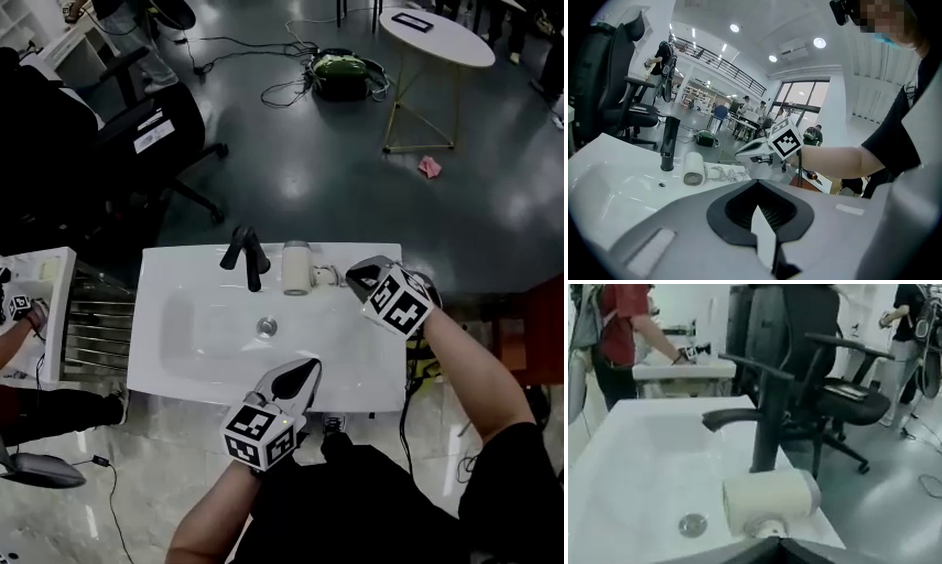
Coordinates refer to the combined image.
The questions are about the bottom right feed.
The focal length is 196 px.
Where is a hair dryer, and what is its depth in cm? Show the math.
Location: (770, 497)
Endpoints: (765, 472), (776, 520)
Size in the image = √((776 − 765)² + (520 − 472)²) = 49 px
Actual size ≈ 6.1 cm
Depth = focal length × actual size / size in the image = 196 × 6.1 / 49 = 24.4 cm
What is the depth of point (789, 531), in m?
0.245
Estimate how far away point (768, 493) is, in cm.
22.7
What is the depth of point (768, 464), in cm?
32.1
